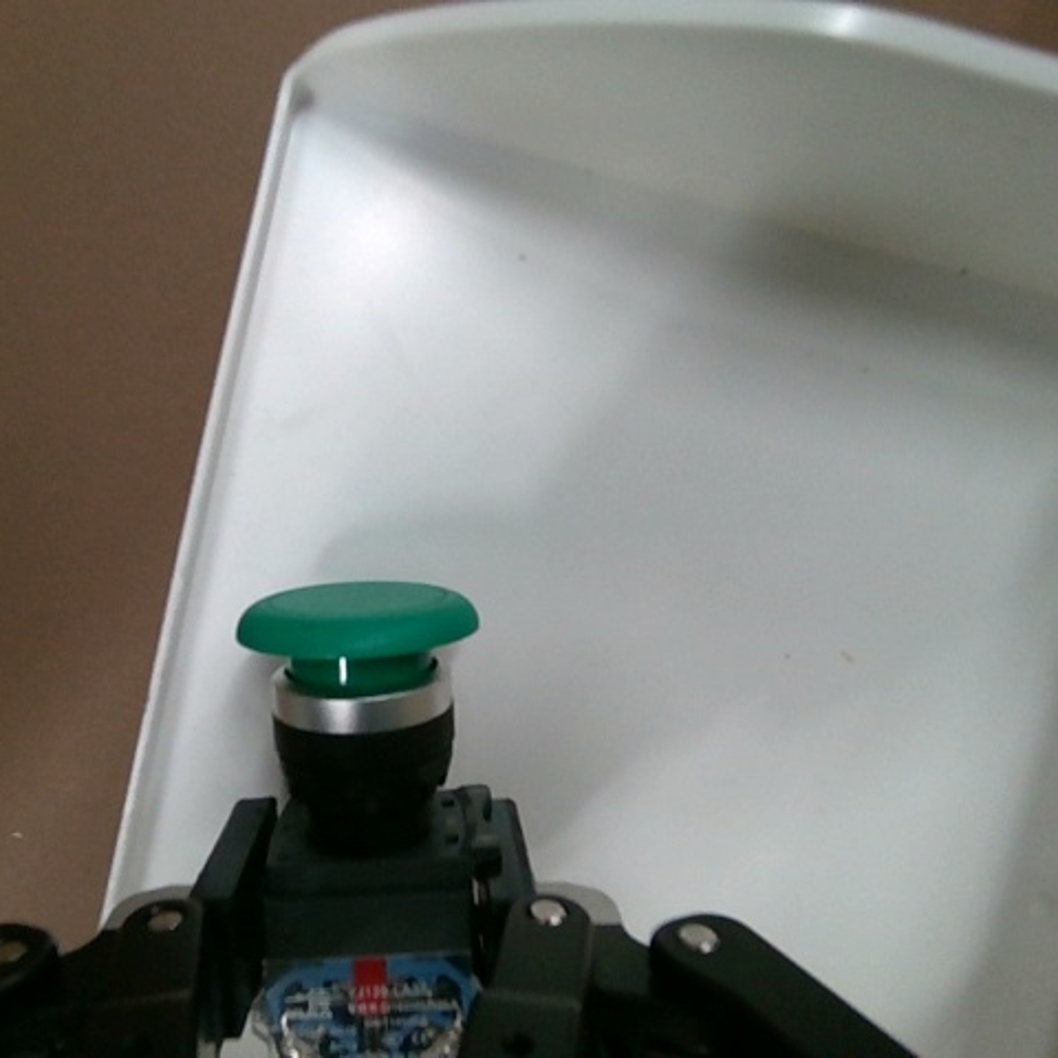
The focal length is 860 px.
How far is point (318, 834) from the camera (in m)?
0.131
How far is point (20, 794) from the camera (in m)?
0.249
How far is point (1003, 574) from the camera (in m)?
0.182
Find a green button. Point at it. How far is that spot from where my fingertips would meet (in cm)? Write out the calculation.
Where the fingertips would meet: pixel (374, 843), depth ≈ 16.4 cm
Green button: pixel (355, 624), depth ≈ 12.7 cm
Forward = object depth − fingertip depth = 12.7 − 16.4 = -3.7 cm
Right of the fingertips ≈ 0.0 cm
Down from the fingertips ≈ -4.6 cm
Distance = √(forward² + right² + down²) = √((-3.7)² + 0.0² + (-4.6)²) = 5.9 cm
